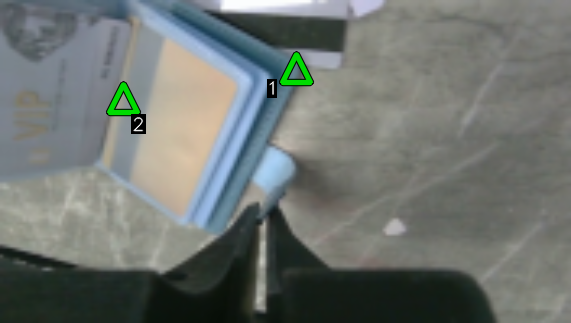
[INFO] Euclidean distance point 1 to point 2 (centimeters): 8
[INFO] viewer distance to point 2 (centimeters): 16
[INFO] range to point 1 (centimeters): 14
